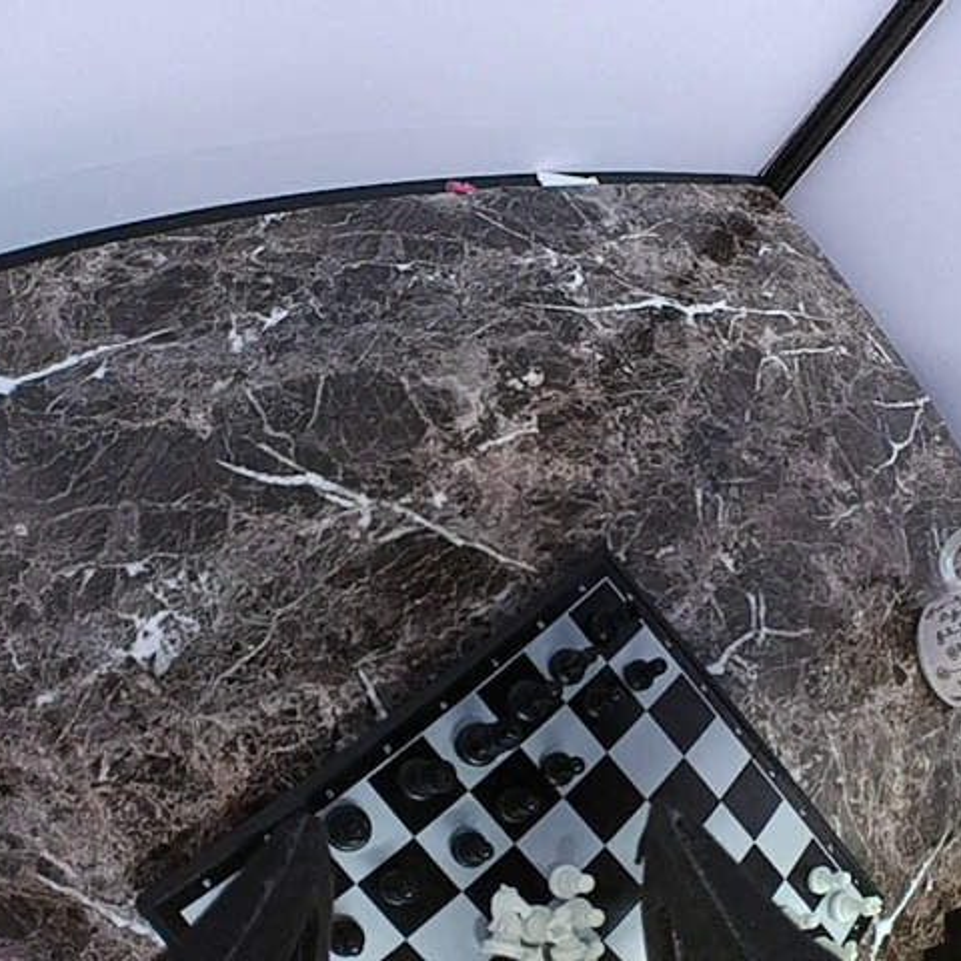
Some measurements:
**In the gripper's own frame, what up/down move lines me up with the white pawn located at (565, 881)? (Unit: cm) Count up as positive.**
-17.6

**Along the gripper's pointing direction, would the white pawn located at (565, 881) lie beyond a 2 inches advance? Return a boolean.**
True

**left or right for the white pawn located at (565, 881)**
right

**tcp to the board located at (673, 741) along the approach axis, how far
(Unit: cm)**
17.5

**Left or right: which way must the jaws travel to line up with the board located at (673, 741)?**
right

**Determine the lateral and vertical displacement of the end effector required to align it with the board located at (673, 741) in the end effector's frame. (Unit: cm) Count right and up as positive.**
9.7, -15.8

